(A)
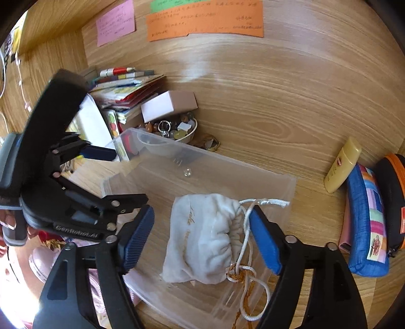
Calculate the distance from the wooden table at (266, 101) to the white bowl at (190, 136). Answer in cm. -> around 13.9 cm
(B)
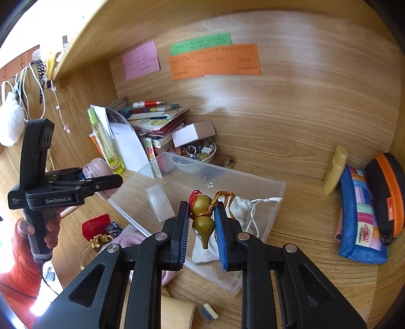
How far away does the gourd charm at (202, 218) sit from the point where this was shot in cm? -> around 10.7 cm
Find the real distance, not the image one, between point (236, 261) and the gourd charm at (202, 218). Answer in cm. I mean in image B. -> around 4.8 cm
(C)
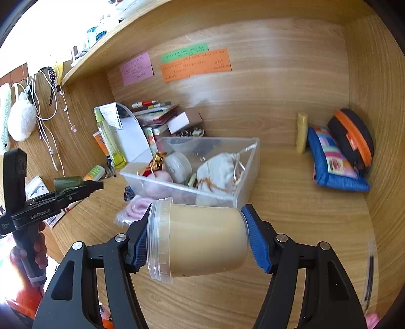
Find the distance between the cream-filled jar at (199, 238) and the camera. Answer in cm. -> around 8.2 cm
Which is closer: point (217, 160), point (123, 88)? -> point (217, 160)
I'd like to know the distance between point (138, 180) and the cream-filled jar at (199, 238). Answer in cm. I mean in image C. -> around 23.9 cm
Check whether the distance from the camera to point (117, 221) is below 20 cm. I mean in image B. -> no
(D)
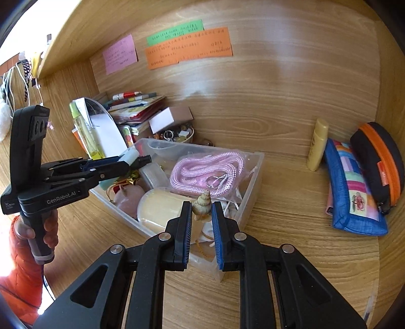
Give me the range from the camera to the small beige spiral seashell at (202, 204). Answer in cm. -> around 12.1 cm
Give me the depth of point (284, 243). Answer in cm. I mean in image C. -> around 6.7 cm
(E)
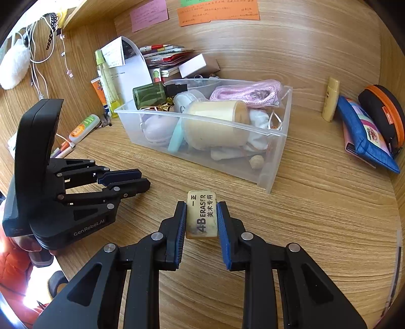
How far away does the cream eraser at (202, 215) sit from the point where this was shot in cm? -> around 11.6 cm
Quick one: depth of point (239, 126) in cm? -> around 13.0 cm
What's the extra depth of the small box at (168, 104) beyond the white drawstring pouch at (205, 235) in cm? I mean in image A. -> around 9.1 cm
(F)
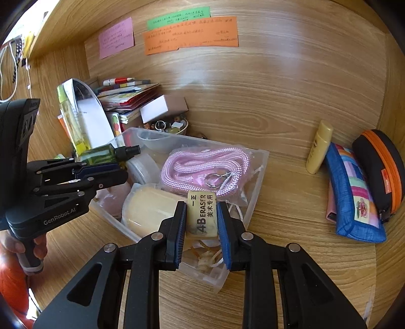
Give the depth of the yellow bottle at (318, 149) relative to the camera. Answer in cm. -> around 21.9 cm
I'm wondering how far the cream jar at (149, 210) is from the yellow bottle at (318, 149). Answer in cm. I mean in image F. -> around 27.9 cm
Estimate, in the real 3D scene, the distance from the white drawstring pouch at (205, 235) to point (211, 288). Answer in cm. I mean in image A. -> around 7.5 cm
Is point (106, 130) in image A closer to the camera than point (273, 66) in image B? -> no
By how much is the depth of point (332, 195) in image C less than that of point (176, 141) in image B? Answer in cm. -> 13.0 cm
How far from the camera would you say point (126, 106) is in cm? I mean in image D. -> around 32.7 cm
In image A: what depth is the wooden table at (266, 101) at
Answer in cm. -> around 21.8 cm
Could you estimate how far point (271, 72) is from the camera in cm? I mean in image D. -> around 22.8 cm
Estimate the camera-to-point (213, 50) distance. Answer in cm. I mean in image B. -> around 24.5 cm
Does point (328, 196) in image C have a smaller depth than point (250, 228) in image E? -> no
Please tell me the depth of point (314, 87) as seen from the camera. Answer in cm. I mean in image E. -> around 25.7 cm
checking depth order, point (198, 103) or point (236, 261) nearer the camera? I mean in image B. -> point (236, 261)
